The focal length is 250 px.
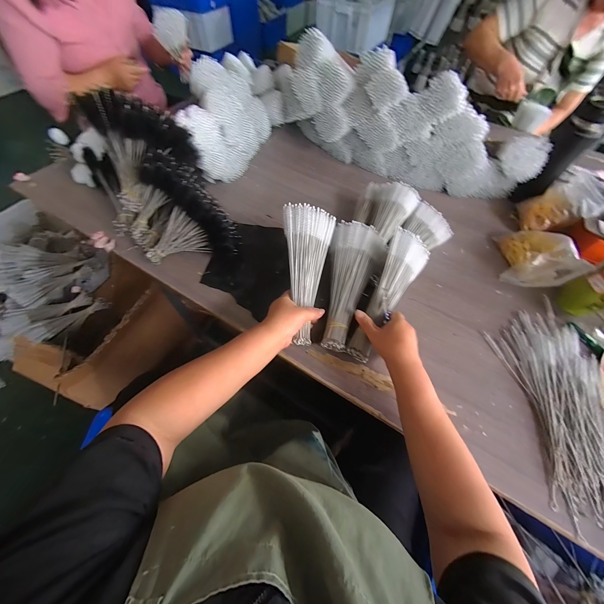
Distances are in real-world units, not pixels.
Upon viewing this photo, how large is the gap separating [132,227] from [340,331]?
1.657 ft

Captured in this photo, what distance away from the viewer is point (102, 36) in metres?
0.817

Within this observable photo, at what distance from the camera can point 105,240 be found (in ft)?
1.976

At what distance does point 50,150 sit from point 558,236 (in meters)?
1.317

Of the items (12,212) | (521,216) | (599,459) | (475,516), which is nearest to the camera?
(475,516)

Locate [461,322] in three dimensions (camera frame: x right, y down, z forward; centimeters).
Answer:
(32.6, 4.1, 51.9)

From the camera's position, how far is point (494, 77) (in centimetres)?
93.5

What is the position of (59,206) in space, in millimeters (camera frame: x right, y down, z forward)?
(-719, -284, 756)

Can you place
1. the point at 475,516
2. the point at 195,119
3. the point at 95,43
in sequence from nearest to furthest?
the point at 475,516 < the point at 195,119 < the point at 95,43

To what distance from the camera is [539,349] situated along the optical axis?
0.475 metres

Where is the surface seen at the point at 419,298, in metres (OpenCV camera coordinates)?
(0.266, -0.008, 0.576)

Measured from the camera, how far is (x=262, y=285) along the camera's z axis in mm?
553

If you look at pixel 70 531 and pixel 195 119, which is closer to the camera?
pixel 70 531

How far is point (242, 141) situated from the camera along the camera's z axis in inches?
27.92

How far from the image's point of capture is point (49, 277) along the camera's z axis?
0.775 m

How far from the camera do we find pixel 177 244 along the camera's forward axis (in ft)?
1.853

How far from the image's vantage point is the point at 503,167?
653mm

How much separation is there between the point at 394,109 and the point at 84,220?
94.7 centimetres

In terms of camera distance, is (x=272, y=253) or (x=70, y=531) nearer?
(x=70, y=531)

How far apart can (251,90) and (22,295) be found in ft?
3.016

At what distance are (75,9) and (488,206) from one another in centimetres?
132.7

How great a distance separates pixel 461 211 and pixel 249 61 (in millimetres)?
837

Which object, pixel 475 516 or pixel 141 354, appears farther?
pixel 141 354
